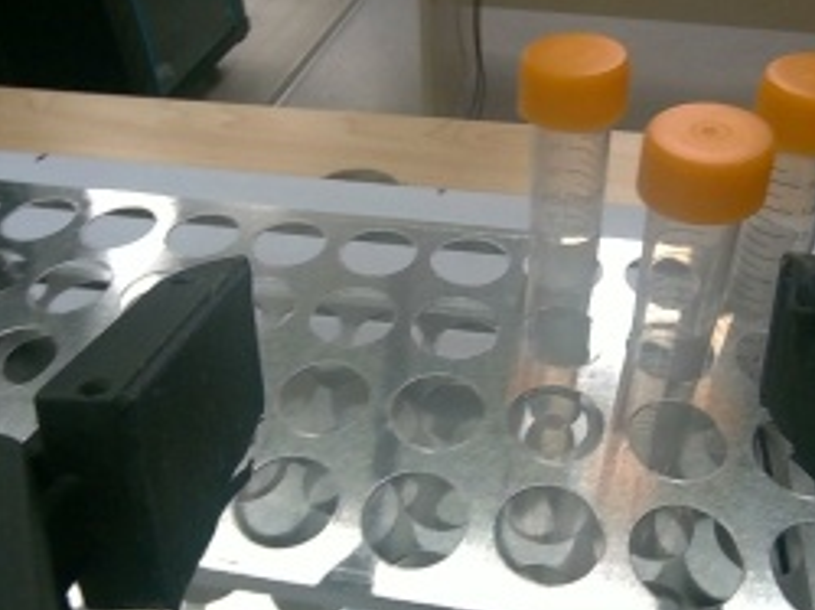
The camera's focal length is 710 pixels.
Looking through the camera, the orange cap @ (709, 141) is about 11.3 cm away.
The estimated width of the orange cap @ (709, 141) is 2.0 cm.
